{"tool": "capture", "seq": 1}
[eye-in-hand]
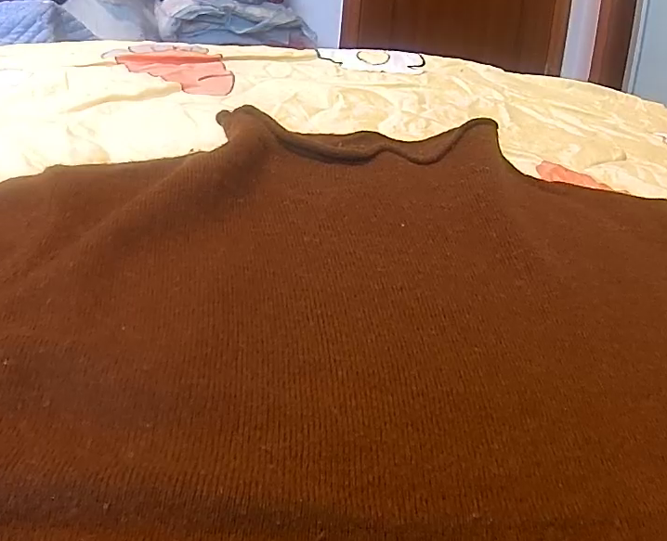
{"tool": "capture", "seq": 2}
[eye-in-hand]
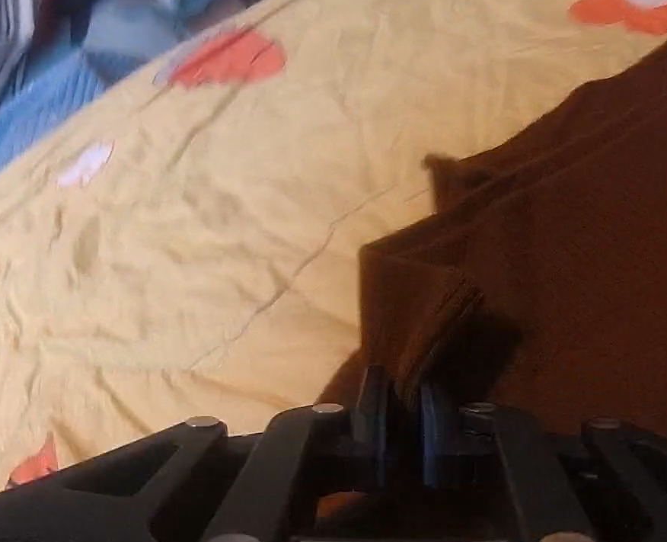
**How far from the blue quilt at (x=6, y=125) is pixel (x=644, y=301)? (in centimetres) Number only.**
82.7

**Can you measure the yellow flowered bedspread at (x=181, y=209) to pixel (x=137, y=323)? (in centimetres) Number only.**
7.5

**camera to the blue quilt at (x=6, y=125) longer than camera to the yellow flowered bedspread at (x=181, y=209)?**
Yes

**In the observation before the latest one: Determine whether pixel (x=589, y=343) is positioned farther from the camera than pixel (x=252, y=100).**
No

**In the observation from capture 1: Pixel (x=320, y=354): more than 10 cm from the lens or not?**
Yes

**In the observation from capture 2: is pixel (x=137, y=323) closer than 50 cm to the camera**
Yes

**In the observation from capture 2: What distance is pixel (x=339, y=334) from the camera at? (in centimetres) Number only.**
20.3

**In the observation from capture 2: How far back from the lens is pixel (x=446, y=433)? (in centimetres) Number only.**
10.1

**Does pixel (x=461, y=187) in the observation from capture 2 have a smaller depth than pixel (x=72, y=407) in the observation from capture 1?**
No

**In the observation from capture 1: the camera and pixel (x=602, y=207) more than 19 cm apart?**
Yes

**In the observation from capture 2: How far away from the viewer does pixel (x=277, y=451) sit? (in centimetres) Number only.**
8.7

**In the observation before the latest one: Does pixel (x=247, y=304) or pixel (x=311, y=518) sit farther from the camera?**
pixel (x=247, y=304)

